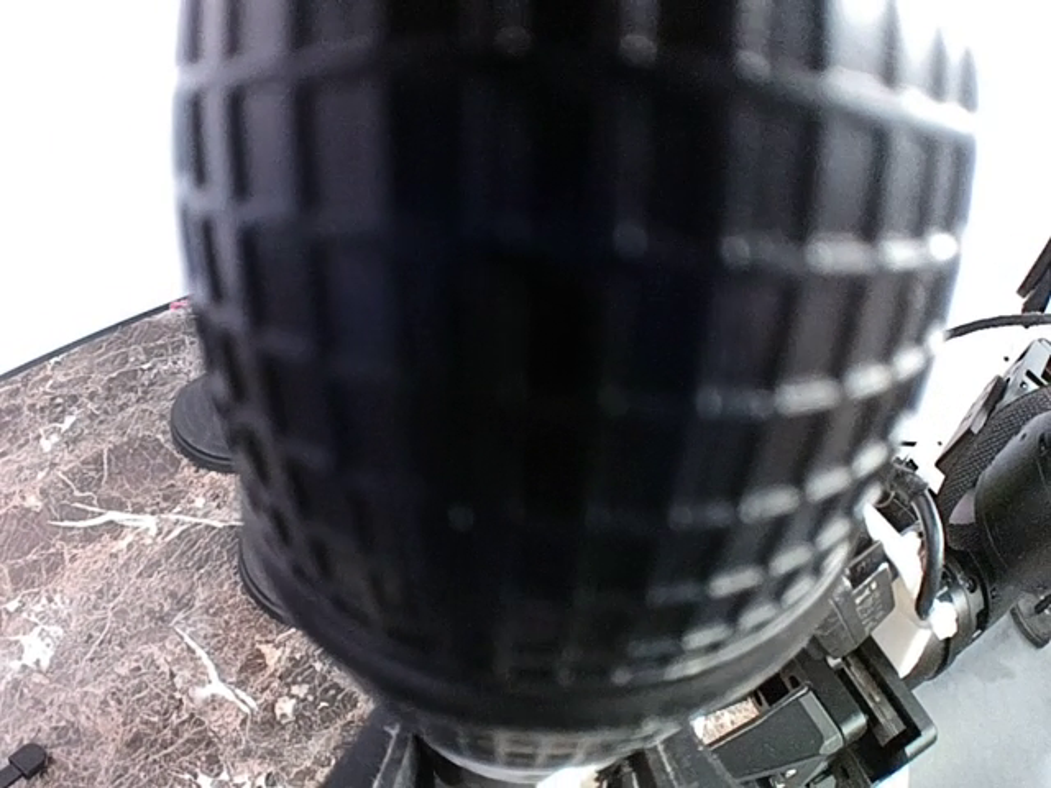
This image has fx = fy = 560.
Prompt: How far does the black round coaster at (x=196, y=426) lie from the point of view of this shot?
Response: about 0.383 metres

